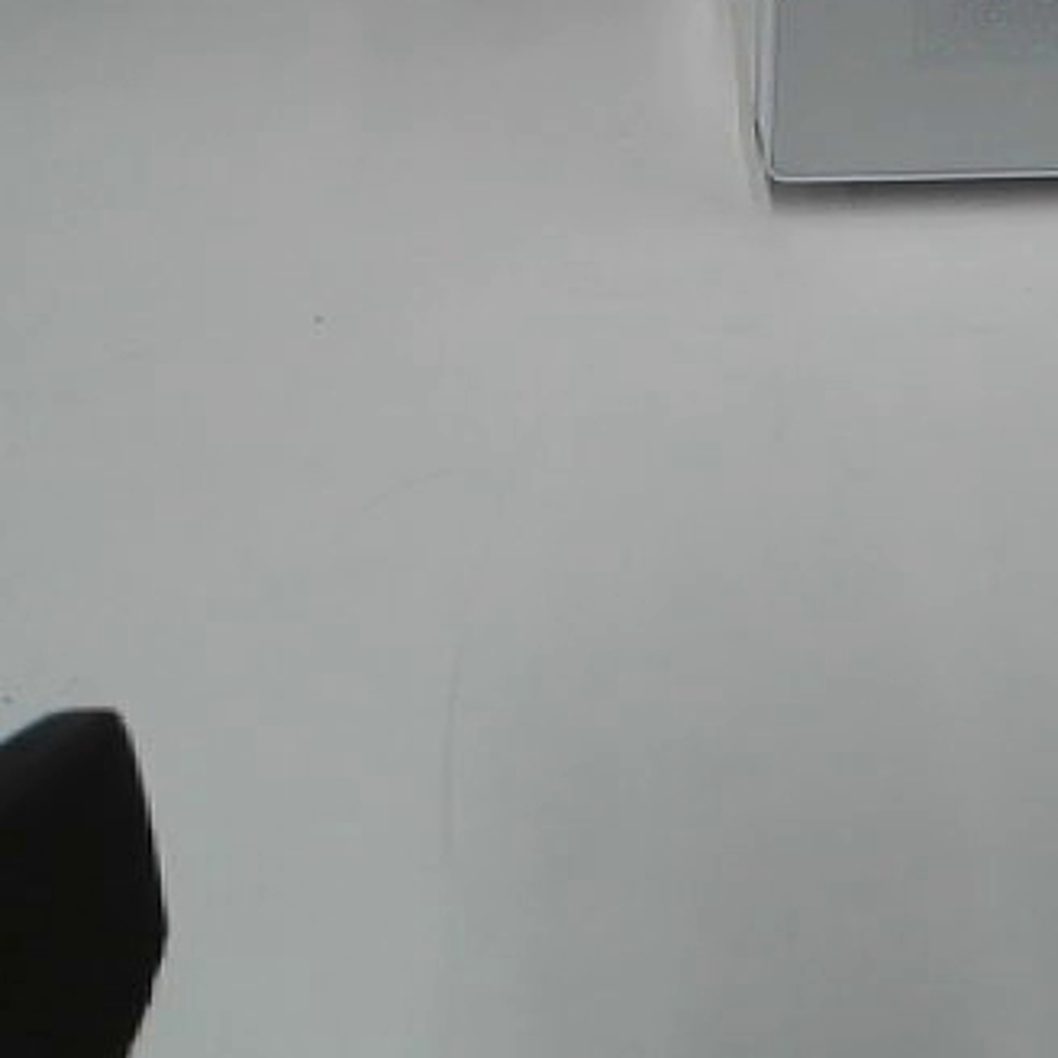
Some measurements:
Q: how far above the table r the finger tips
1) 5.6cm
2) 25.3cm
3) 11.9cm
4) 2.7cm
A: 2
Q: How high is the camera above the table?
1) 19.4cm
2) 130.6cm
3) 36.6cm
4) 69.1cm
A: 3
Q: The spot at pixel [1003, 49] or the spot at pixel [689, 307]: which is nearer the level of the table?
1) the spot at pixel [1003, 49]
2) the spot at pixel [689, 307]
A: 2
